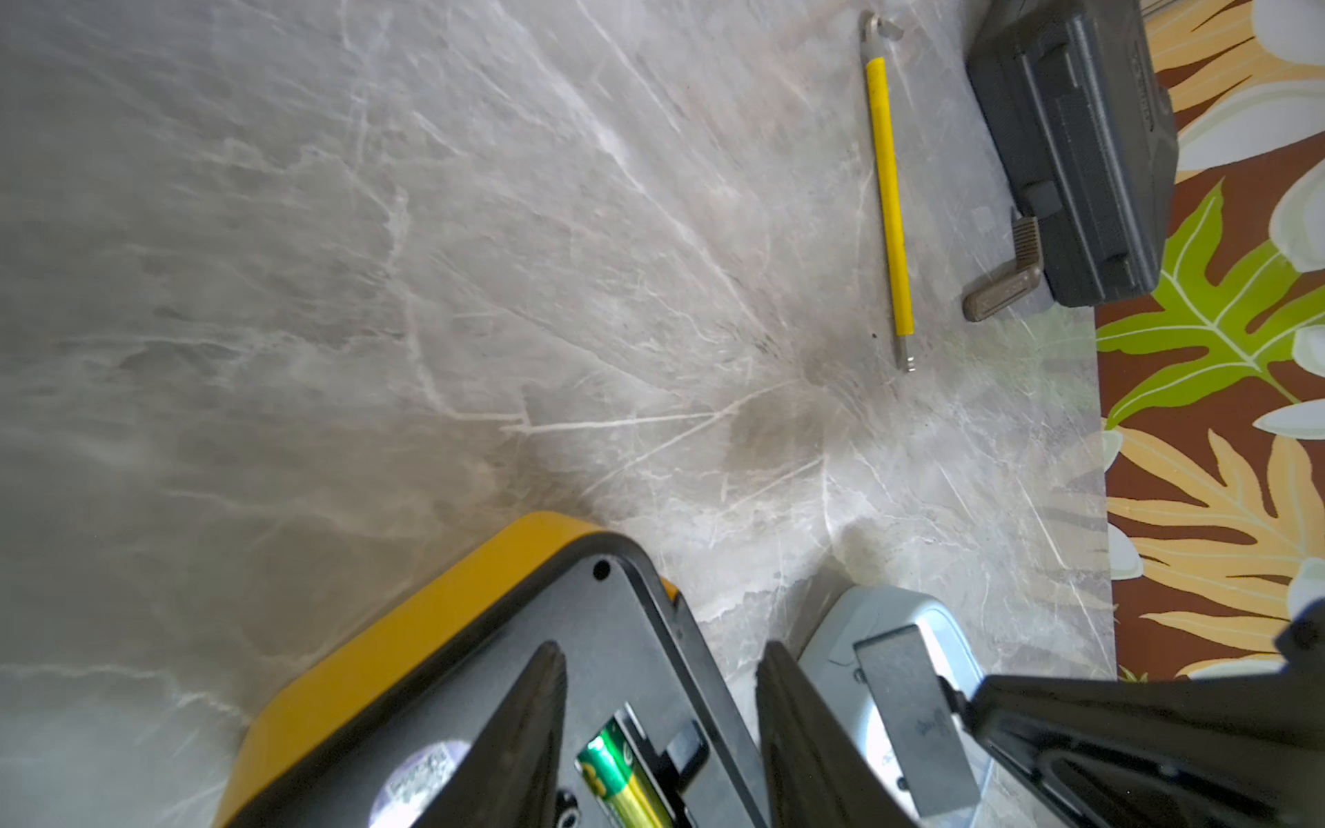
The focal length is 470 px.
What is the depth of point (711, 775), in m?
0.136
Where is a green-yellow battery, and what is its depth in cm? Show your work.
Location: (637, 791)
Opposite edges: (599, 798), (643, 773)
Size in the image = √((643 - 599)² + (798 - 773)²) = 51 px
True size ≈ 1.3 cm
Depth = focal length · true size / size in the image = 470 · 1.3 / 51 = 12.0 cm
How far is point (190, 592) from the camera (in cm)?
10.3
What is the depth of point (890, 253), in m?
0.261
